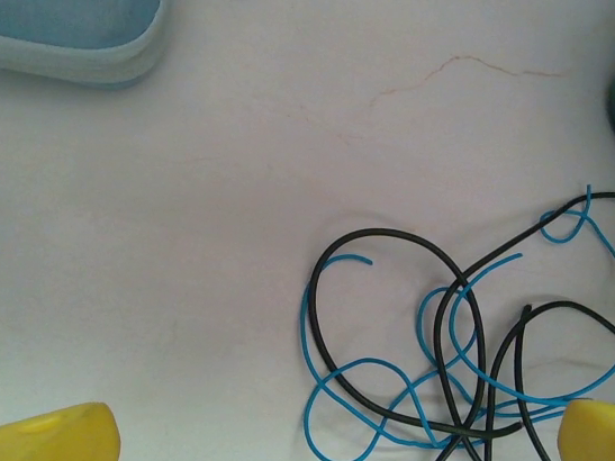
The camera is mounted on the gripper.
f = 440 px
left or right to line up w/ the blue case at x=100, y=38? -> left
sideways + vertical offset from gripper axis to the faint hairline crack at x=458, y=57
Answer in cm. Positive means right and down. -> (6.7, -6.8)
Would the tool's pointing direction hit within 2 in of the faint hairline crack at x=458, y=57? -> no
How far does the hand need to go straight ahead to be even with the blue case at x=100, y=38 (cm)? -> 10.0
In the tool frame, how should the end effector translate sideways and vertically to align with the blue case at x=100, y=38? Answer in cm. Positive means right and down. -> (-8.2, -7.5)
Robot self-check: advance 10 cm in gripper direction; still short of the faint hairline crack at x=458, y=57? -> yes
